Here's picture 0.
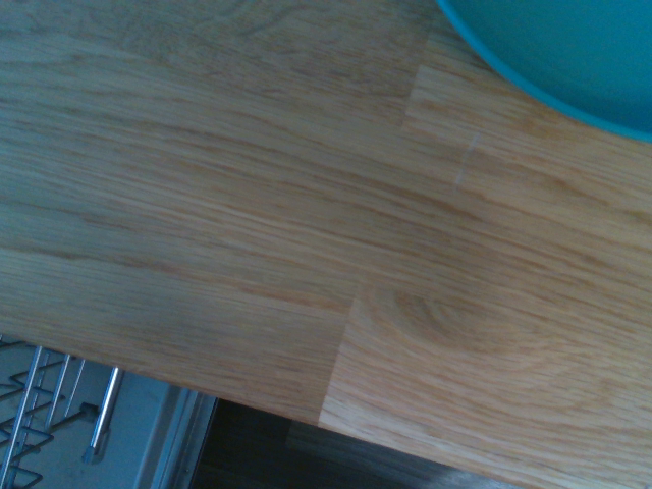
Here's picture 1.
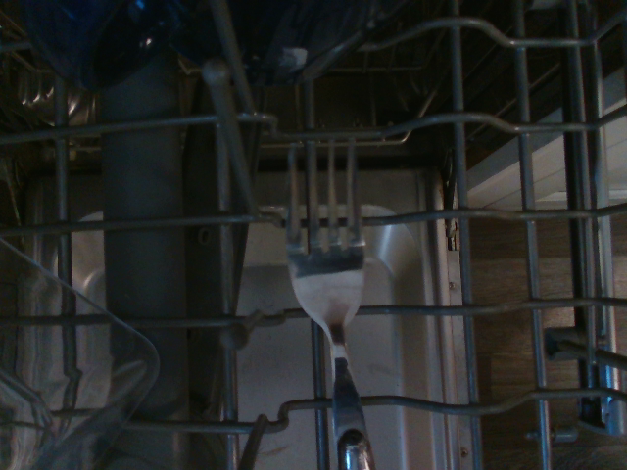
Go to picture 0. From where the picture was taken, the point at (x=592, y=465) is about 6.7 inches away.
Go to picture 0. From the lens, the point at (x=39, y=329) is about 6.5 inches away.
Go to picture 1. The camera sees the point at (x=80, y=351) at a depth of 7.2 inches.
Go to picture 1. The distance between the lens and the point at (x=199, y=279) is 8.6 inches.
